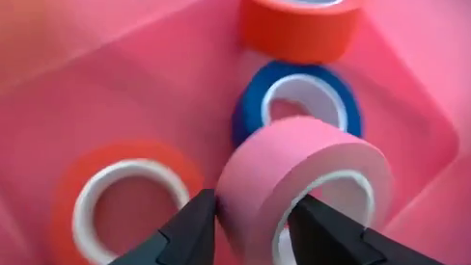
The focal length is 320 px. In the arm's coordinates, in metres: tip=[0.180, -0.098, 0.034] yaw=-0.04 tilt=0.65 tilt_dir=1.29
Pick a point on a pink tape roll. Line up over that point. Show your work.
Pink tape roll: at (299, 157)
Spot straight below the gripper: (259, 205)
Offset right in the picture ≈ 0.008 m
Offset up in the picture ≈ 0.012 m
Picture right, in the arm's axes = (cos(yaw), sin(yaw)) = (cos(-0.04), sin(-0.04)) = (0.999, -0.040)
Picture up, in the arm's axes = (-sin(yaw), cos(yaw)) = (0.040, 0.999)
Move = offset right · picture right + offset up · picture up = 0.008 · (0.999, -0.040) + 0.012 · (0.040, 0.999) = (0.008, 0.012) m
Goal = tip + move = (0.180, -0.098) + (0.008, 0.012) = (0.188, -0.086) m
Length of the move = √(0.008² + 0.012²) = 0.014 m
Lined up before the move (within 0.02 m)? 0.014 < 0.02, so yes
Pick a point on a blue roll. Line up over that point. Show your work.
Blue roll: at (305, 85)
Spot straight below the gripper: (259, 205)
Offset right in the picture ≈ 0.032 m
Offset up in the picture ≈ 0.062 m
Picture right, in the arm's axes = (cos(yaw), sin(yaw)) = (cos(-0.04), sin(-0.04)) = (0.999, -0.040)
Picture up, in the arm's axes = (-sin(yaw), cos(yaw)) = (0.040, 0.999)
Move = offset right · picture right + offset up · picture up = 0.032 · (0.999, -0.040) + 0.062 · (0.040, 0.999) = (0.034, 0.061) m
Goal = tip + move = (0.180, -0.098) + (0.034, 0.061) = (0.214, -0.037) m
Length of the move = √(0.034² + 0.061²) = 0.070 m
Lined up before the move (within 0.02 m)? 0.070 ≥ 0.02, so no
